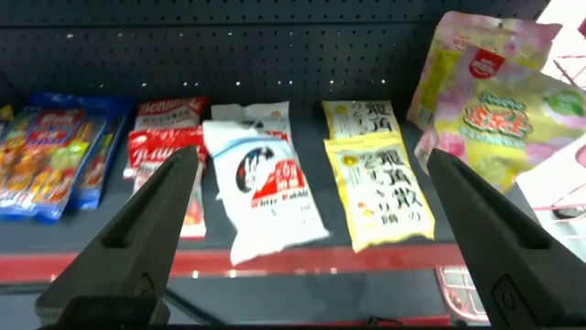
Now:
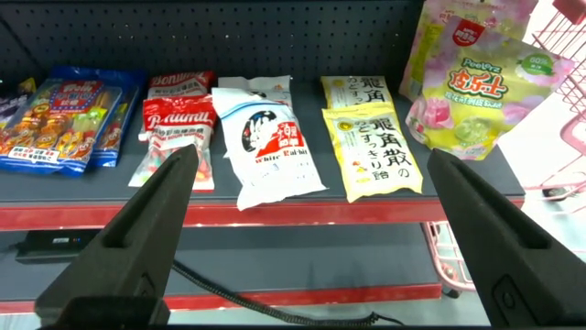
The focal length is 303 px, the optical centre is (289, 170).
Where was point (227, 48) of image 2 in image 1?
[221, 72]
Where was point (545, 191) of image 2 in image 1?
[555, 211]
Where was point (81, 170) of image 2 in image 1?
[58, 214]
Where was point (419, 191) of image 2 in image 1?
[431, 236]
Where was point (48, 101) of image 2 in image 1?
[24, 134]
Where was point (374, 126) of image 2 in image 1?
[381, 161]
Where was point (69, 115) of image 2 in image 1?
[46, 151]
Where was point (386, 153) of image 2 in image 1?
[395, 193]
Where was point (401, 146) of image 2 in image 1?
[411, 183]
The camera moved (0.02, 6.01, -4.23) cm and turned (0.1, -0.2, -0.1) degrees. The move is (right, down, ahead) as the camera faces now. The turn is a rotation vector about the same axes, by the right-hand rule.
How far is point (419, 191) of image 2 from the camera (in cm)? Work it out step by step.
In image 1: (431, 236)
Lens distortion: small
Corrected for the turn = (431, 236) rotated by (-0.1, 0.2, 0.1) degrees = (432, 237)
Shift in y = 237 - 191 = 46 px
Pixels from centre = 237 - 170 = 67 px
Depth = (focal length * move down - pixels from centre * move ahead) / shift = (303 * 6.01 - 67 * (-4.23)) / 46 = (1821.03 - (-283.41)) / 46 = 2104.44 / 46 = 45.7 cm
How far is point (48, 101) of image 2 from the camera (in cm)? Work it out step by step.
In image 1: (24, 134)
Lens distortion: small
Corrected for the turn = (24, 134) rotated by (-0.1, 0.2, 0.1) degrees = (26, 134)
Shift in y = 134 - 101 = 33 px
Pixels from centre = 134 - 170 = -36 px
Depth = (focal length * move down - pixels from centre * move ahead) / shift = (303 * 6.01 - (-36) * (-4.23)) / 33 = (1821.03 - 152.28) / 33 = 1668.75 / 33 = 50.6 cm
